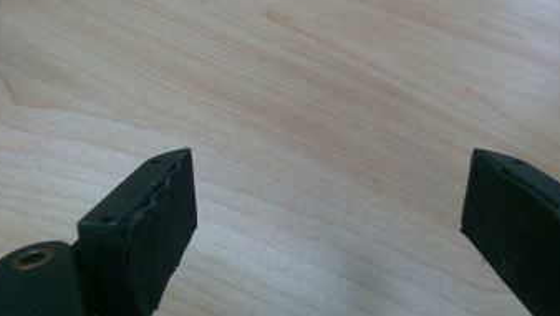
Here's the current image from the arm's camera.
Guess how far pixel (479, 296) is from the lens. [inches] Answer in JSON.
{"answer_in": 5.3}
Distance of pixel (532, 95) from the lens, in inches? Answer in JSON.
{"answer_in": 7.2}
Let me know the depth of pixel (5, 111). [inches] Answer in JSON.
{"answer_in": 6.4}
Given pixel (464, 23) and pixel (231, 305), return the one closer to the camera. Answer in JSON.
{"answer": "pixel (231, 305)"}
